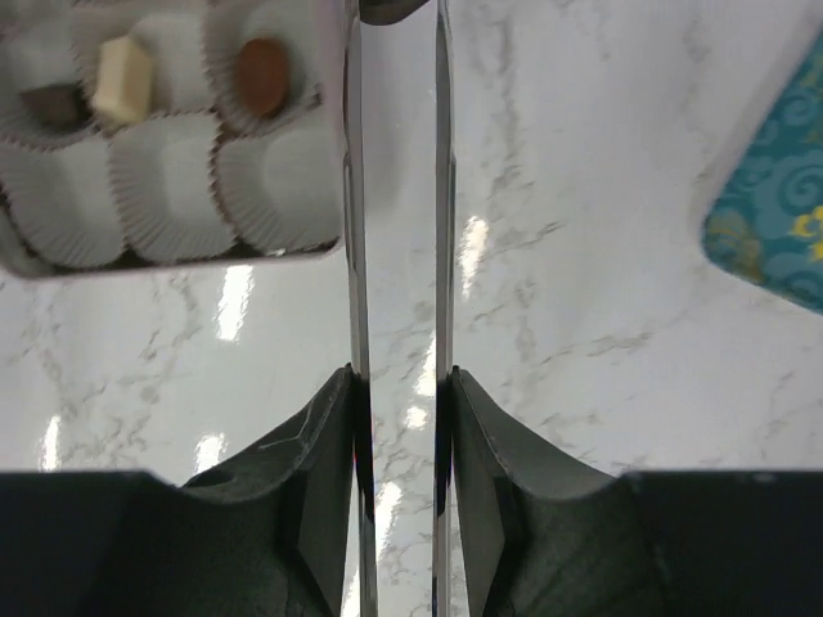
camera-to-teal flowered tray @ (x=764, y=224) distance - 11 inches
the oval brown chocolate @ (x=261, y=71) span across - 1 inch
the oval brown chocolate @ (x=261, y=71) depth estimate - 10 inches
